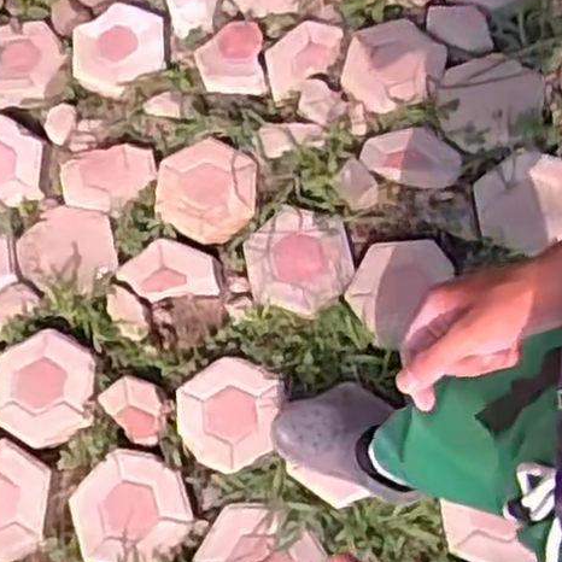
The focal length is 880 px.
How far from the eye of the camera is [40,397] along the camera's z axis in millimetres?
1616

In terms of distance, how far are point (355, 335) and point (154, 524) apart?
0.489 metres

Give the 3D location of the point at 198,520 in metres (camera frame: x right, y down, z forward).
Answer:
(-0.143, 0.415, 1.524)

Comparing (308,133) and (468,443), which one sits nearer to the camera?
(468,443)

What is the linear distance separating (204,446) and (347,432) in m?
0.292

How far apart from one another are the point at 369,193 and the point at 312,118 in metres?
0.207

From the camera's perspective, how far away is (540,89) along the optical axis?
1.698m

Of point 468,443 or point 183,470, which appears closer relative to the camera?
point 468,443

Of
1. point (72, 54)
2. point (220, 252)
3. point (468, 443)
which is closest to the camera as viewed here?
point (468, 443)

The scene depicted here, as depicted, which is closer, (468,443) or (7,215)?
(468,443)

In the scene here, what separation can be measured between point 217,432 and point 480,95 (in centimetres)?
82.7

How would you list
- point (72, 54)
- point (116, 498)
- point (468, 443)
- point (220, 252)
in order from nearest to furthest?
1. point (468, 443)
2. point (116, 498)
3. point (220, 252)
4. point (72, 54)

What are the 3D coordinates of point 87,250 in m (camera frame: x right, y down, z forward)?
(-0.389, -0.062, 1.765)

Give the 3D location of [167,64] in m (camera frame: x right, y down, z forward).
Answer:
(-0.245, -0.466, 1.887)

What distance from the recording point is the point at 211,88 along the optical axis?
1849 millimetres

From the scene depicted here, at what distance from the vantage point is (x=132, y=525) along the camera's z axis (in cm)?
152.1

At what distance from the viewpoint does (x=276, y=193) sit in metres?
1.731

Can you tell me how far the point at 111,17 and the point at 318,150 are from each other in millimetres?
569

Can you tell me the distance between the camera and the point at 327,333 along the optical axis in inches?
64.56

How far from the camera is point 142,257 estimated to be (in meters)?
1.709

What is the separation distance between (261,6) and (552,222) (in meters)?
0.778

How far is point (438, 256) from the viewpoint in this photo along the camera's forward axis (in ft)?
5.391

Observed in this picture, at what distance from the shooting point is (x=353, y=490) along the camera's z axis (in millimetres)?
1505
